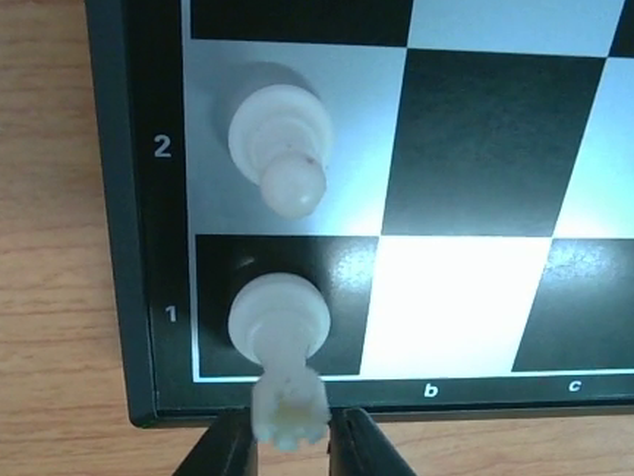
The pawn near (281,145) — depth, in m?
0.075 meters.
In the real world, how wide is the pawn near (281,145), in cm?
1.5 centimeters.
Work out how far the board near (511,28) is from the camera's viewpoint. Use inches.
3.3 inches.
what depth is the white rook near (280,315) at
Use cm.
9.5 centimeters.
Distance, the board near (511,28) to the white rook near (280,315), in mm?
57 millimeters.
